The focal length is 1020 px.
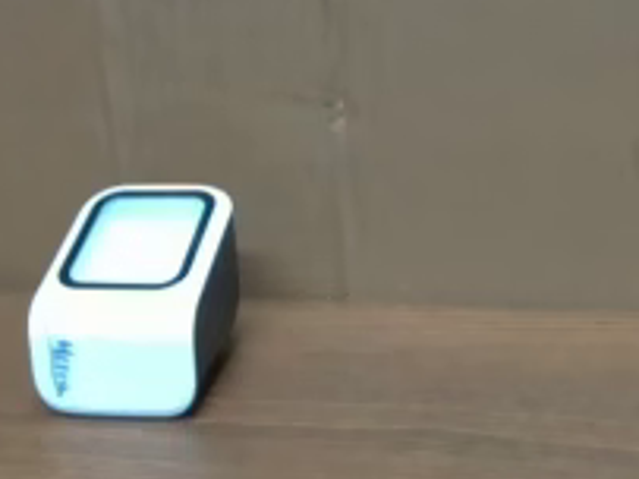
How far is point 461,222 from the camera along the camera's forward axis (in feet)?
2.064

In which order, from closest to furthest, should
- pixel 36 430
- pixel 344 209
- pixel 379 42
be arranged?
pixel 36 430 → pixel 379 42 → pixel 344 209

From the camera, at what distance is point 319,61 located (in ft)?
2.040

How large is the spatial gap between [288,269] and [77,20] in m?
0.201

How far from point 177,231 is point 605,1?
10.47 inches

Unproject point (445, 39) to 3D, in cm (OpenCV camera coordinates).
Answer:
(7.4, -11.3, 59.7)

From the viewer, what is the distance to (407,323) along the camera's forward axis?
623mm

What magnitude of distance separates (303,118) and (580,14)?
17.4 cm

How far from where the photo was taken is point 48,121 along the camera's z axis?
68.4 cm

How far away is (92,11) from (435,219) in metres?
0.246

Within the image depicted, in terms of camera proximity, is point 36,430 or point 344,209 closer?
point 36,430

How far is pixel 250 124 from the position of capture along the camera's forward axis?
0.647m

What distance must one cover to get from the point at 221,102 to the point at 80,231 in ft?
0.422

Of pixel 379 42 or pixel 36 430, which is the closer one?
pixel 36 430

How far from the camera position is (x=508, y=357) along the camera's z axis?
56.7 centimetres

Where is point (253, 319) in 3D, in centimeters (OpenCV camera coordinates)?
(-4.0, 5.1, 64.6)

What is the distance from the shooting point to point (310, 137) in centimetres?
63.8

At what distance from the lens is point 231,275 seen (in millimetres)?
588

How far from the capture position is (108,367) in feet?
1.722

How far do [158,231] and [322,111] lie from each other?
0.131 m

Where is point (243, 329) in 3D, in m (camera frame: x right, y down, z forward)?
(-0.045, 0.056, 0.632)

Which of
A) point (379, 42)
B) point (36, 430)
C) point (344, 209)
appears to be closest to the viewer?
point (36, 430)
